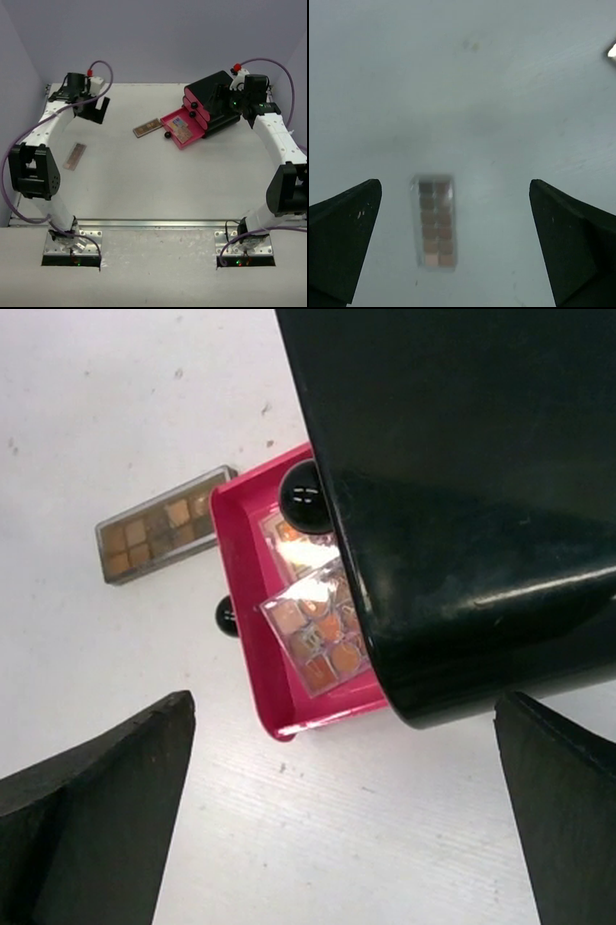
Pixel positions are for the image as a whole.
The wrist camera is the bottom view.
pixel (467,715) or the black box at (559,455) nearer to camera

the black box at (559,455)

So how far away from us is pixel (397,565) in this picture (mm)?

roughly 179mm

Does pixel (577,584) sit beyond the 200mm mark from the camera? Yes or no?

no

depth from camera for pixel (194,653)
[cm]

roughly 42.9cm

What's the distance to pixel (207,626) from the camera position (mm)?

roughly 427mm

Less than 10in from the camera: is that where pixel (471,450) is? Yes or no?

yes

